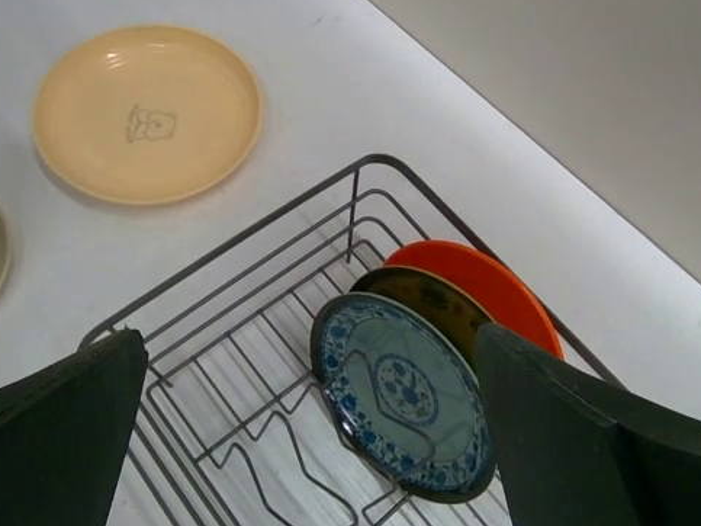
[request] Looking at this photo, is the yellow patterned plate seen at (x=431, y=295) or the spot at (x=558, y=73) farther from where the picture was taken?
[reply] the spot at (x=558, y=73)
[request] Nearer to camera: the spot at (x=546, y=89), or the teal patterned plate seen at (x=407, y=391)?
[reply] the teal patterned plate seen at (x=407, y=391)
[request] Tell me the distance between the camera and the orange-red plate seen at (x=486, y=282).
[reply] 344 mm
[request] Tell me the distance from the viewpoint to the spot at (x=684, y=300).
[reply] 519 mm
[request] Camera-to-spot at (x=163, y=183) range?
[reply] 493 mm
[request] please estimate depth for the spot at (x=230, y=369)
[reply] 437 mm
[request] Which one's nearer, the spot at (x=486, y=465) or the spot at (x=385, y=177)?
[reply] the spot at (x=486, y=465)
[request] What distance separates the orange-red plate seen at (x=486, y=282) from the teal patterned plate seen at (x=407, y=391)?
[reply] 89 mm
